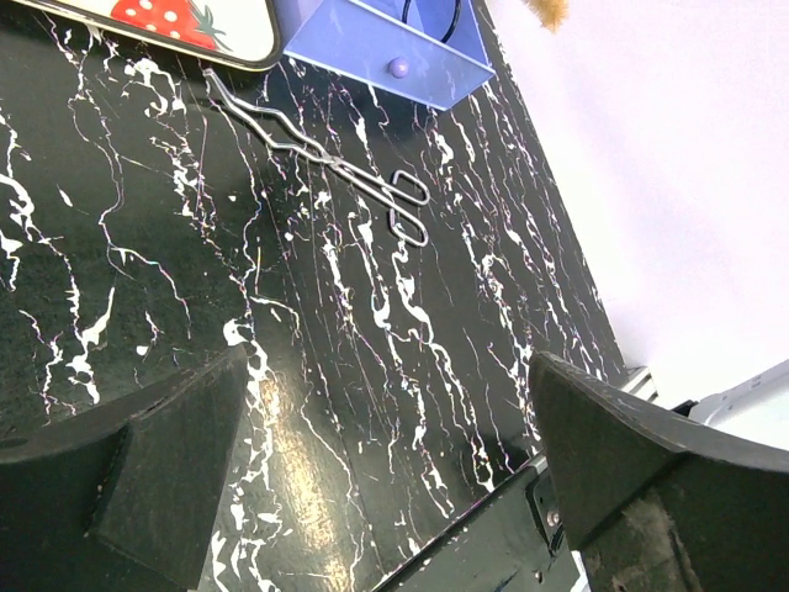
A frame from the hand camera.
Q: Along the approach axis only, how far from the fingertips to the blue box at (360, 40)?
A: approximately 37.0 cm
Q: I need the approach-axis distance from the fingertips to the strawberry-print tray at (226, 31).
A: approximately 32.3 cm
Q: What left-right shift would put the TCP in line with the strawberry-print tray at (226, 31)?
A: left 13.5 cm
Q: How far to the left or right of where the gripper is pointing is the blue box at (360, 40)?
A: left 3.2 cm
